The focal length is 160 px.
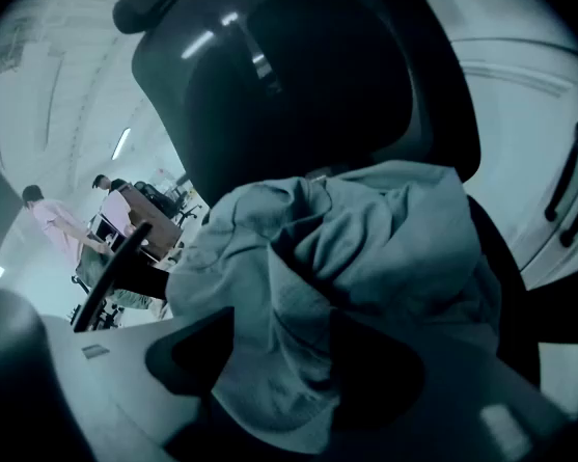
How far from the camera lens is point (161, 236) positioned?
1374 mm

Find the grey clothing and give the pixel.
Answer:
[363, 239]

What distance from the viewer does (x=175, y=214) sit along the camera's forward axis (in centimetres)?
221.5

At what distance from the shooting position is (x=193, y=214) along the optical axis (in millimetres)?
2364

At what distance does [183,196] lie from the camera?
7.537 feet

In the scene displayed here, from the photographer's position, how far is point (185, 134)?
212 mm
